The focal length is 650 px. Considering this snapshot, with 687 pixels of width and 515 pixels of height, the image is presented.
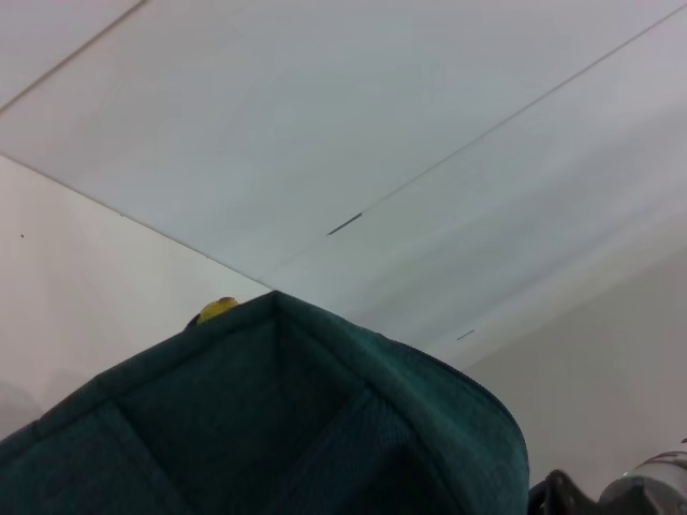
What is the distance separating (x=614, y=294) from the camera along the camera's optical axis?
1558 mm

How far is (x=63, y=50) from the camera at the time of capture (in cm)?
38.5

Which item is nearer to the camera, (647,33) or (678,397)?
(647,33)

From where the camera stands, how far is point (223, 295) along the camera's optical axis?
25.28 inches

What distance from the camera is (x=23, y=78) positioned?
1.277 feet

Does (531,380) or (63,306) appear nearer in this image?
(63,306)

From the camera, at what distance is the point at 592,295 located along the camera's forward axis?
5.075 ft

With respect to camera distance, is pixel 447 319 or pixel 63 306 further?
pixel 447 319

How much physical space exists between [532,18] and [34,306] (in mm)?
440

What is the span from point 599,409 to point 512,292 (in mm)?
496

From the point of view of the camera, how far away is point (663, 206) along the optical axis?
1.160 m

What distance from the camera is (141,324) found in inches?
18.83

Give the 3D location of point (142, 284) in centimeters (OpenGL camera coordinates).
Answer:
(-15.2, -1.9, -51.1)

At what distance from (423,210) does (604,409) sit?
99.6cm

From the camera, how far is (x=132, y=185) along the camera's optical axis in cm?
51.3

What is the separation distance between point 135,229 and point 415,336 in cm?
74.6

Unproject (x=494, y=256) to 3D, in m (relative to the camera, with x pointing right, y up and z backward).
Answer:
(0.244, 0.005, -1.015)
